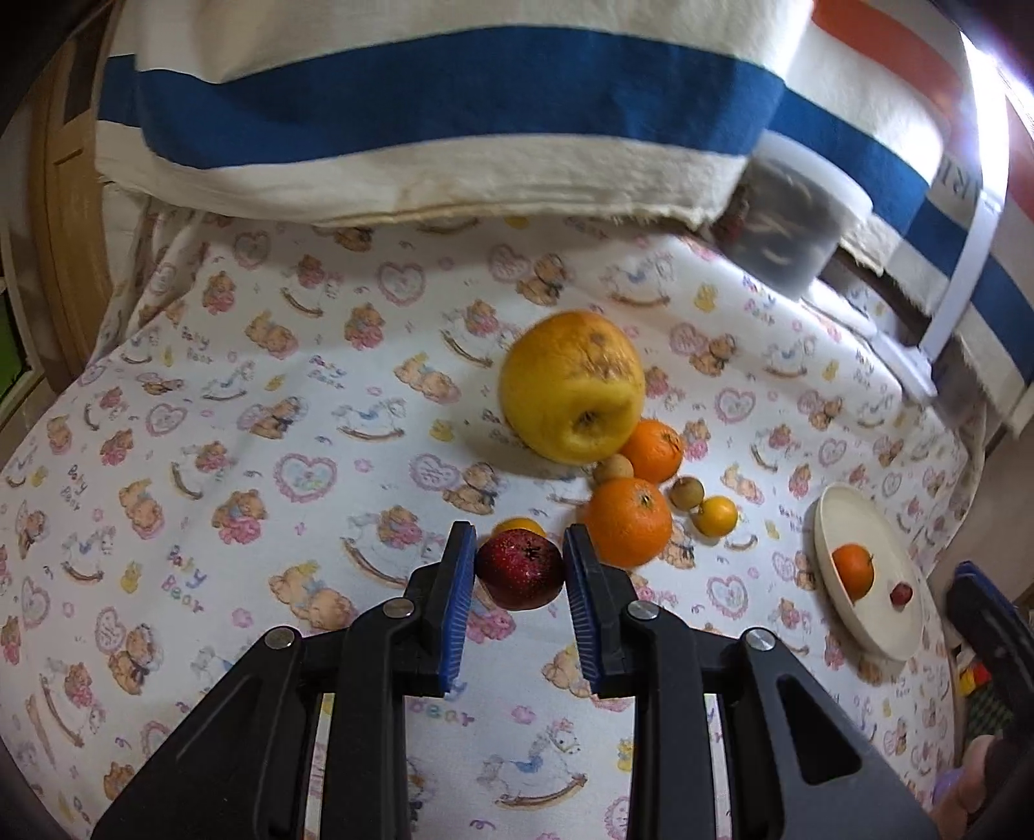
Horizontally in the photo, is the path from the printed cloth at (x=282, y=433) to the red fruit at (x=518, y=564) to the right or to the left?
Right
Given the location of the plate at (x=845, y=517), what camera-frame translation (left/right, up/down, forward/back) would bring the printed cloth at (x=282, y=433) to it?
Right 19 in, then down 3 in, then forward 3 in
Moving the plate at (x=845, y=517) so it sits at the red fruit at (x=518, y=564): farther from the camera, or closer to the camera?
Closer
